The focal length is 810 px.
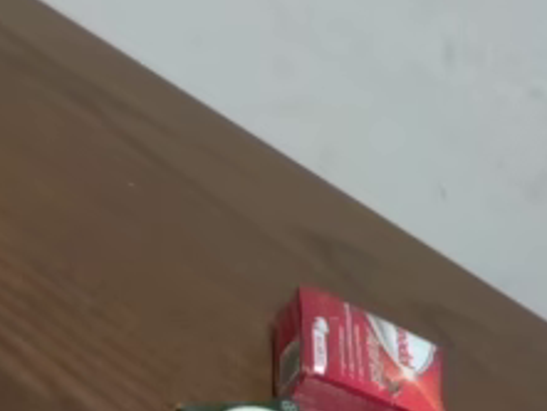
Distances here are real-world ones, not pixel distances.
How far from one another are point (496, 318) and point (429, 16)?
22.5cm

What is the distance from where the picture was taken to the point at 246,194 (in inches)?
21.75

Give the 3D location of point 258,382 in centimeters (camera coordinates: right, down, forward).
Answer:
(-0.7, 8.8, 39.7)

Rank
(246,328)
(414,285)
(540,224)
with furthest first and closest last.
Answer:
1. (540,224)
2. (414,285)
3. (246,328)

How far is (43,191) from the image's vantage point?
439 millimetres

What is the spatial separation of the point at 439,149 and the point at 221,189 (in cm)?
17.5

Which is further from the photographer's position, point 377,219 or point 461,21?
point 377,219

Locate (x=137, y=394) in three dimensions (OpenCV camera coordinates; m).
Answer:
(-0.059, 0.083, 0.349)

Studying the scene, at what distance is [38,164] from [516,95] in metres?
0.335

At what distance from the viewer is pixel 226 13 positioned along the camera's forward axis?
614mm

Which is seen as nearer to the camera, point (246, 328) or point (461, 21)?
point (246, 328)

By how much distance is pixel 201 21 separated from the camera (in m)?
0.621

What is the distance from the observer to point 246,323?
16.96 inches

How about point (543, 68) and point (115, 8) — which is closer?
point (543, 68)

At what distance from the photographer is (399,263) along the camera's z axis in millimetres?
585

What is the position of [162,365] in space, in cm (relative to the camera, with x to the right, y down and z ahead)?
(-5.2, 7.5, 37.3)

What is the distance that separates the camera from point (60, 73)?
567mm

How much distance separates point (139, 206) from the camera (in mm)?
474

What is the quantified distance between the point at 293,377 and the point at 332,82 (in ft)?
0.964

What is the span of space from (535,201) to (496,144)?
5.3cm

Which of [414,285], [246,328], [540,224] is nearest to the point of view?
[246,328]

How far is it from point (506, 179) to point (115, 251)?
0.316 meters

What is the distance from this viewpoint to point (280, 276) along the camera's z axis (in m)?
0.489
